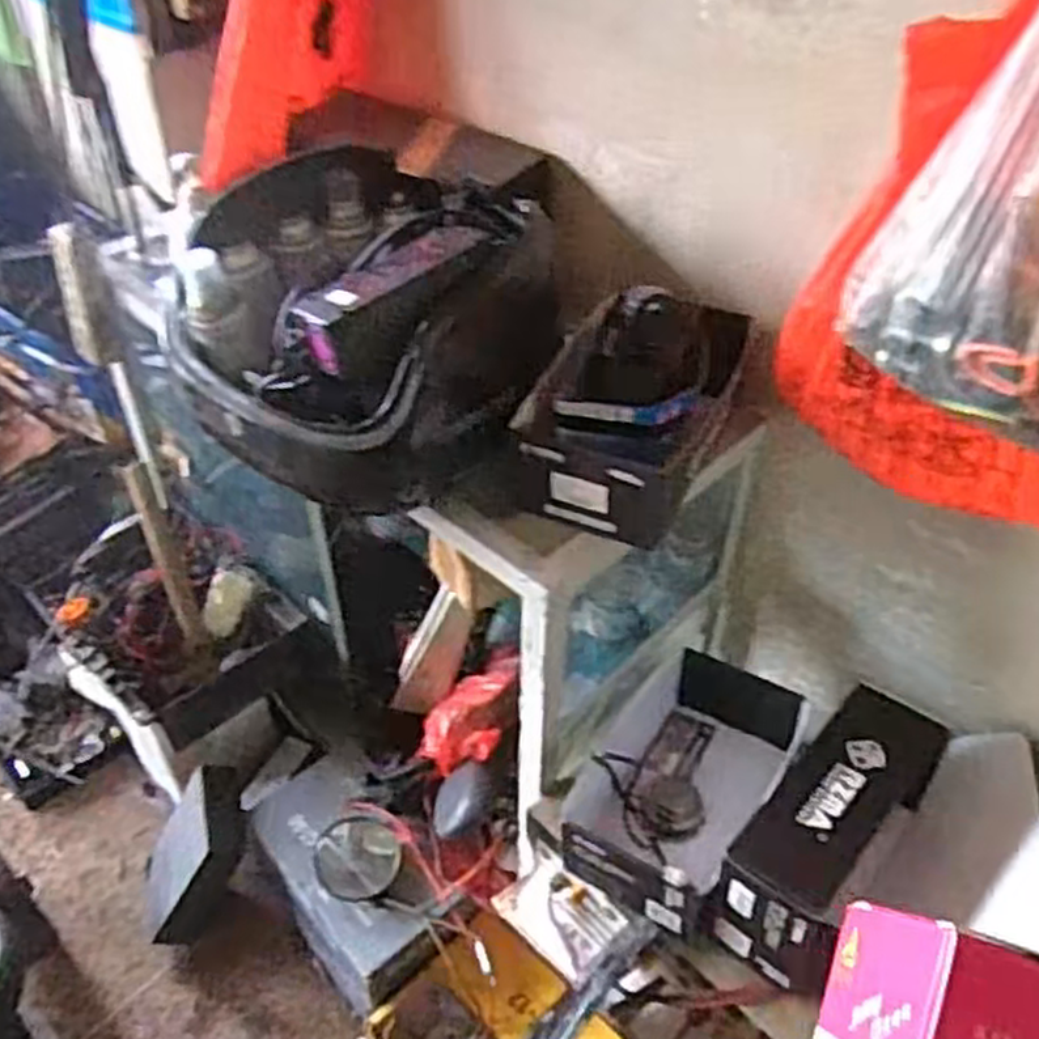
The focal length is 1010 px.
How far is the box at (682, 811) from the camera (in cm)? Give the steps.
Opposite edges: (743, 669), (616, 905)
True size: about 27.8 cm
Size in pixels = sqrt((743 - 616)^2 + (905 - 669)^2) = 268 px
Distance = focal length * true size / size in pixels = 1010 * 27.8 / 268 = 104.8 cm
